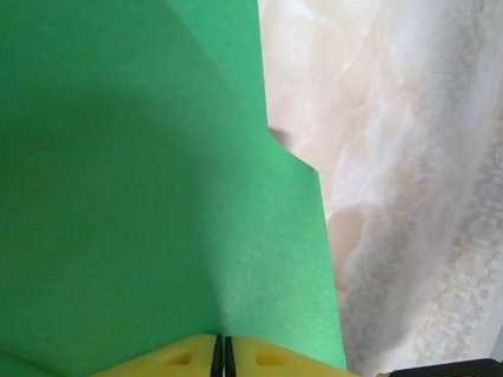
L/R offset to the paper at column 63, row 136 from the tips? In centimeters, please.
2.0 centimeters left.
What up/down adjustment of the end effector, in its own frame, centers it on the paper at column 63, row 136? In centimeters, please.
5.3 centimeters up.
